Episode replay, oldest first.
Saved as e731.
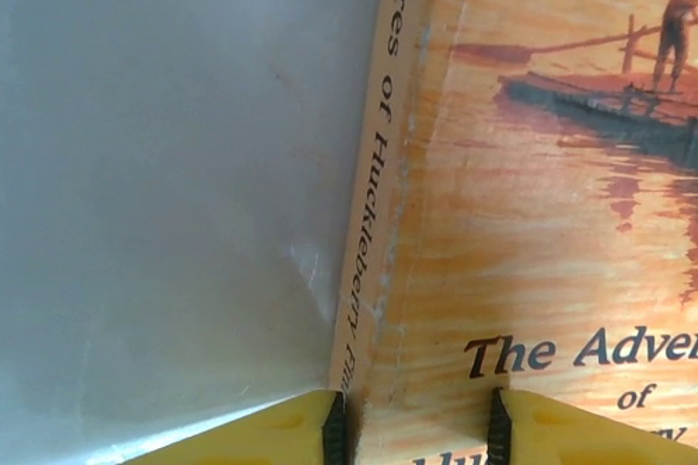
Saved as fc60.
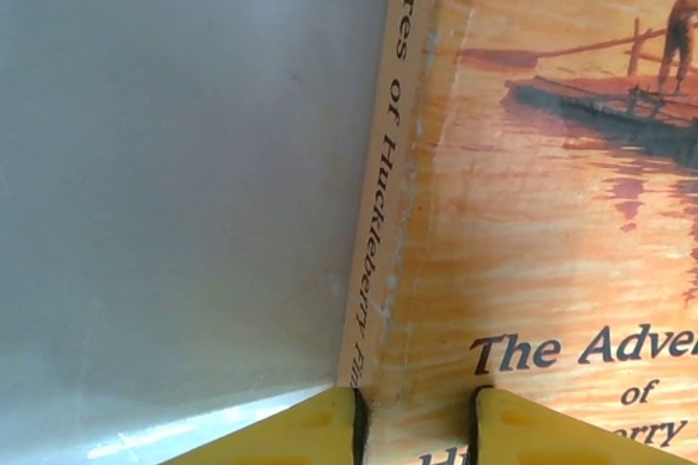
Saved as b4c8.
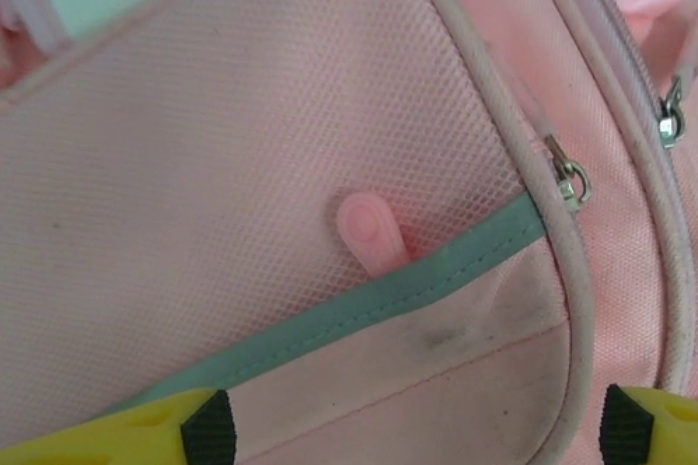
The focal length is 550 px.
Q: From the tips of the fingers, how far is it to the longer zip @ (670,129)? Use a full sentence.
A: The longer zip @ (670,129) lies roughly 9.2 centimetres from the fingertips.
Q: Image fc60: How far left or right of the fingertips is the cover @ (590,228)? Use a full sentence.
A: The off-center distance of the cover @ (590,228) from the gripper centerline is 2.4 centimetres right.
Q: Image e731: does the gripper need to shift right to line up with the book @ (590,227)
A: yes
